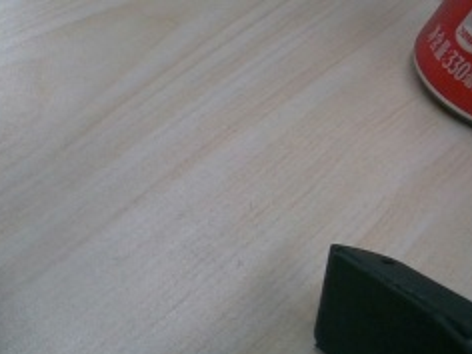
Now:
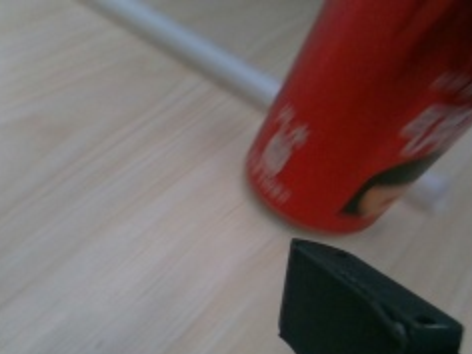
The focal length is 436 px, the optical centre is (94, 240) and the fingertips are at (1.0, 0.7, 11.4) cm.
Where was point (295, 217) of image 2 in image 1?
out of view
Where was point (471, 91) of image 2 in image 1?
out of view
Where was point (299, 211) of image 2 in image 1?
out of view
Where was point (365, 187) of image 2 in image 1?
out of view
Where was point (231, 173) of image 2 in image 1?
[392, 64]
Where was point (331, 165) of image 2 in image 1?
out of view
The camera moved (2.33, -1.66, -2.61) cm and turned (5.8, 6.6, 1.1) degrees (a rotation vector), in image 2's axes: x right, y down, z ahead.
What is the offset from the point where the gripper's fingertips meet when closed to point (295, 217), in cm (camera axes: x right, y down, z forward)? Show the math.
In image 1: out of view, so can't triangulate
Depth ≈ 17.0 cm
Right of the camera = (x − centre x) × depth ÷ focal length = (295 − 94) × 17.0 ÷ 436 = 7.8 cm
Down from the camera = (y − centre y) × depth ÷ focal length = (217 − 240) × 17.0 ÷ 436 = -0.9 cm
From the fingertips = (right, down, depth) − fingertips = (7.8, -0.9, 17.0) − (1.0, 0.7, 11.4) = (6.8, -1.6, 5.6) cm
Between the fingers? no
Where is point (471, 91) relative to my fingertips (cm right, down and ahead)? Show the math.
In image 1: out of view, so can't triangulate
Depth ≈ 12.3 cm
Right of the camera ≈ 10.8 cm
Down from the camera ≈ -4.3 cm
From the fingertips = (right, down, depth) − fingertips = (10.8, -4.3, 12.3) − (1.0, 0.7, 11.4) = (9.8, -5.0, 0.9) cm
Between the fingers? no
